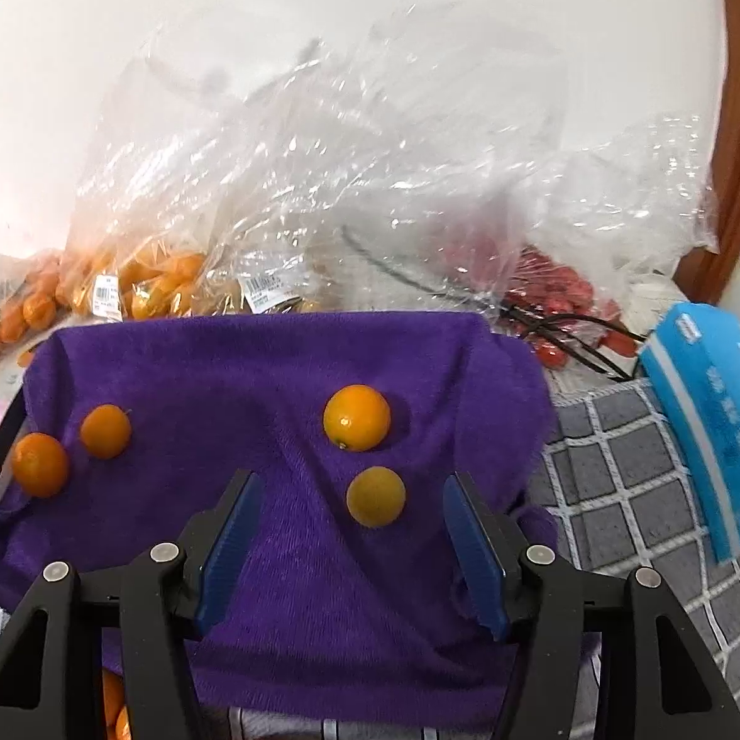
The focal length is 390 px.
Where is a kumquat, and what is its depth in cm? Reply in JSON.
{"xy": [376, 495], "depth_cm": 16.5}
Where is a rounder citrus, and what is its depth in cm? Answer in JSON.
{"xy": [357, 417], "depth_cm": 18.9}
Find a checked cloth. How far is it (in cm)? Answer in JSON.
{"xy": [628, 454], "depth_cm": 18.2}
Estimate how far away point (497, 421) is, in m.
0.183
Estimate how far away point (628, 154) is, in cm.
21.6
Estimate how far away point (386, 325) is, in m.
0.226
